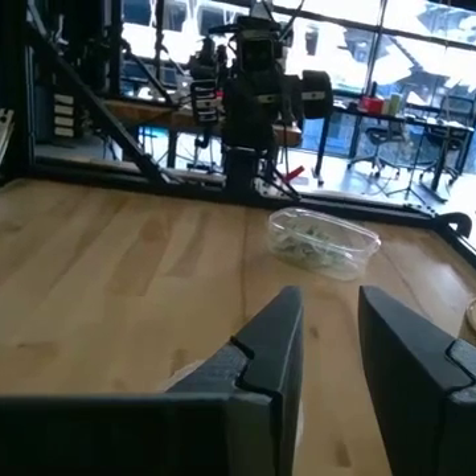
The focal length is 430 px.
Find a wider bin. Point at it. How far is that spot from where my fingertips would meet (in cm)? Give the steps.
Where the fingertips would meet: at (341, 309), depth ≈ 10.9 cm
Wider bin: at (325, 241), depth ≈ 54.6 cm
Ahead = object depth − fingertip depth = 54.6 − 10.9 = 43.7 cm
Right of the fingertips ≈ 2.3 cm
Down from the fingertips ≈ -1.2 cm
Distance = √(ahead² + right² + down²) = √(43.7² + 2.3² + (-1.2)²) = 43.8 cm
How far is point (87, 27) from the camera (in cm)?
211.1
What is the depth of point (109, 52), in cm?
210.0
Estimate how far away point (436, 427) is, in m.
0.07
